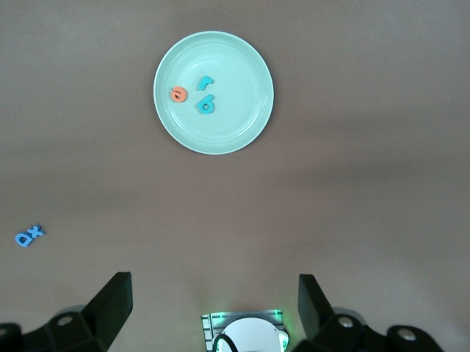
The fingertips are 38.1 cm off the tabletop.
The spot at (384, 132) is 0.0 cm above the tabletop.
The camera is 51.2 cm above the tabletop.
